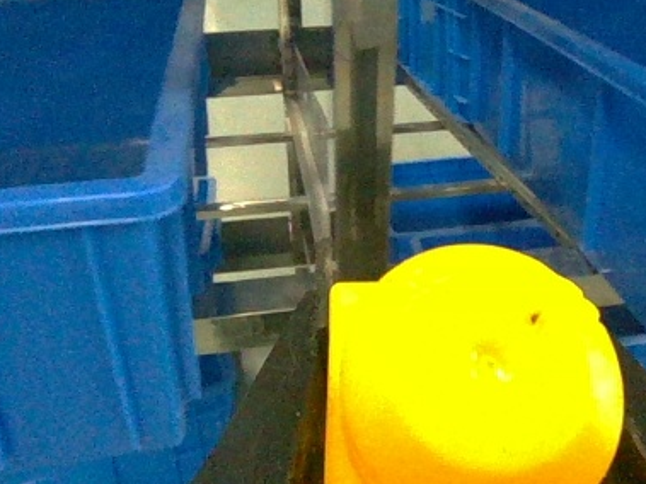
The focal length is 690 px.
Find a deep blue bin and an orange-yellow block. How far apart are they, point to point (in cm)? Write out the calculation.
Deep blue bin: at (0, 236), depth ≈ 29.2 cm
Orange-yellow block: at (479, 396), depth ≈ 6.4 cm
Gap across the image ≈ 16.9 cm
Depth gap = 29.2 - 6.4 = 22.8 cm
Total distance = √(gap across the image² + depth gap²) = √(16.9² + 22.8²) = 28.4 cm
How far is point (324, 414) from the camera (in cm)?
7.6
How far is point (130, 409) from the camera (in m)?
0.352
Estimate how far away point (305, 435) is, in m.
0.068
